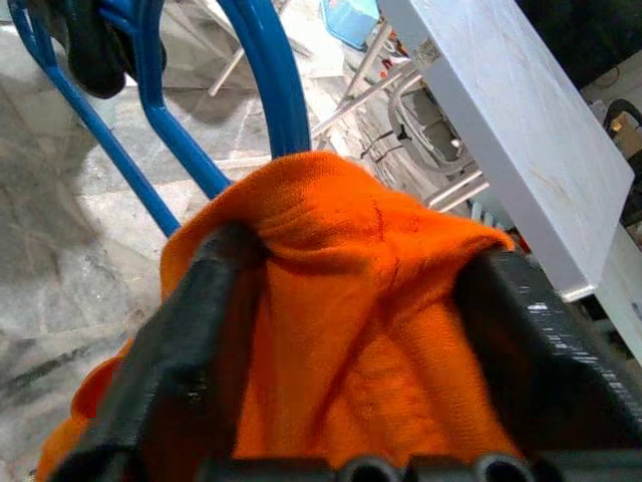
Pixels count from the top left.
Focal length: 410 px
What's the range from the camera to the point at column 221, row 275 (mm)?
73 millimetres
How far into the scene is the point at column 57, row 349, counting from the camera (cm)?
74.8 centimetres
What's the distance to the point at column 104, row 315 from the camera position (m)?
0.814 metres
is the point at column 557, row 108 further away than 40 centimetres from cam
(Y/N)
Y
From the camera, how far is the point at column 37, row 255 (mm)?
794 millimetres
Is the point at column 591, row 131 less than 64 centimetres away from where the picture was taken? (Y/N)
N
